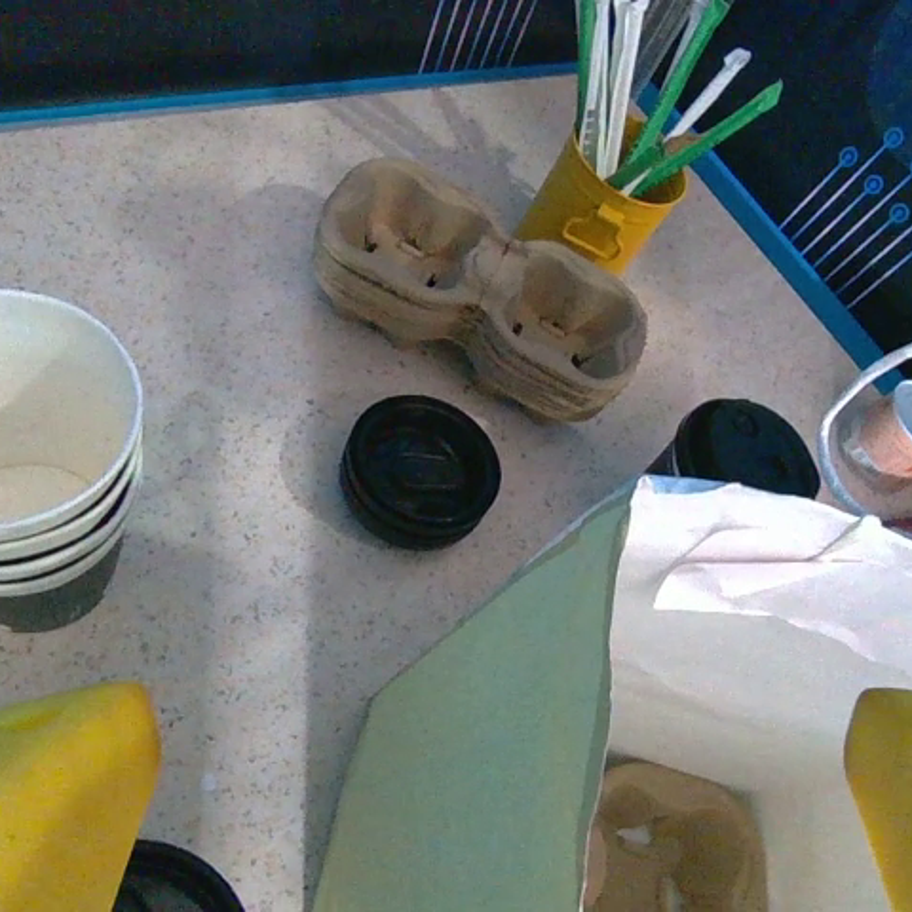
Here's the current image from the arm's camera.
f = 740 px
Which direction on screen, down or up, brings the brown carrier at x=669, y=855 to the coffee at x=745, y=447?

up

gripper close to the coffee at x=745, y=447: should it move right or left to back off?

left

would moving the brown carrier at x=669, y=855 left put more distance between it and the gripper?

no

